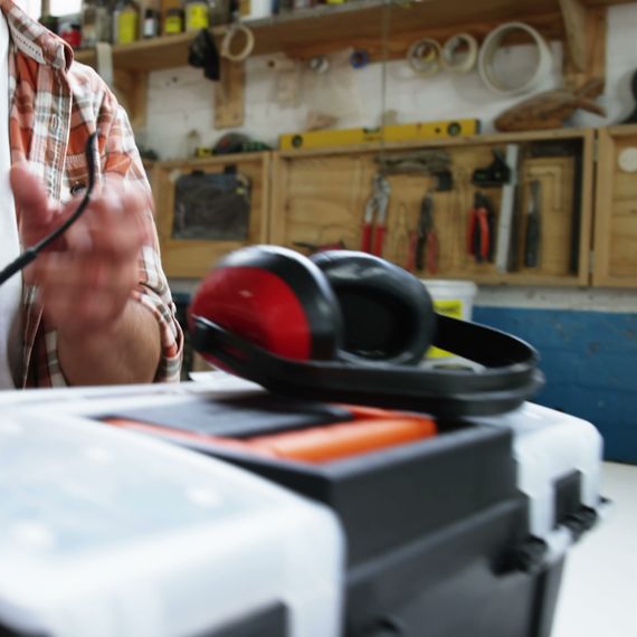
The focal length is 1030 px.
1. Can you tell how far the ear muff headband at pixel (355, 370) is from the camera?
479 mm.
2. Which is closer: pixel (40, 129), pixel (391, 288)?
Pixel (391, 288).
3. Taking depth into account, what's the distance between the ear muff headband at pixel (355, 370) and pixel (40, 129)?
397 mm.
4. depth of pixel (13, 336)
750 mm.
5. Pixel (30, 92) and pixel (391, 288): distance?
377 mm.
6. More than 1000 mm between the camera and pixel (30, 92)? Reply YES or NO.
NO.
